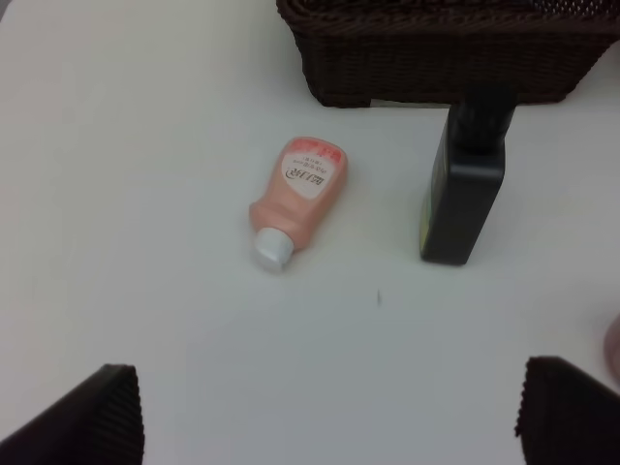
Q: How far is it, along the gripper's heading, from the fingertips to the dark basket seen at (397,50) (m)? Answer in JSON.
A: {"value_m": 0.39}
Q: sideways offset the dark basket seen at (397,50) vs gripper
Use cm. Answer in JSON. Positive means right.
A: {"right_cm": 6}
